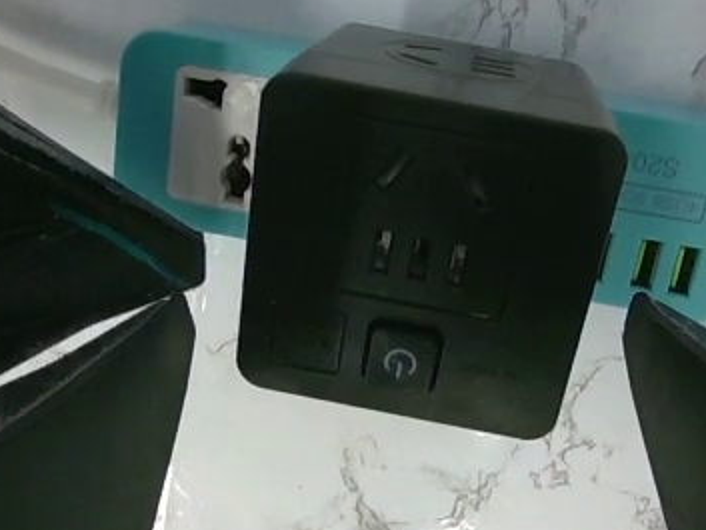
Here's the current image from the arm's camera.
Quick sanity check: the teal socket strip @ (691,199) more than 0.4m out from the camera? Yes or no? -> no
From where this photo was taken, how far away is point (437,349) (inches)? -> 5.3in
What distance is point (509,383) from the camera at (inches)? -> 5.4in
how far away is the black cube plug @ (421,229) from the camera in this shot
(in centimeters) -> 12.8cm
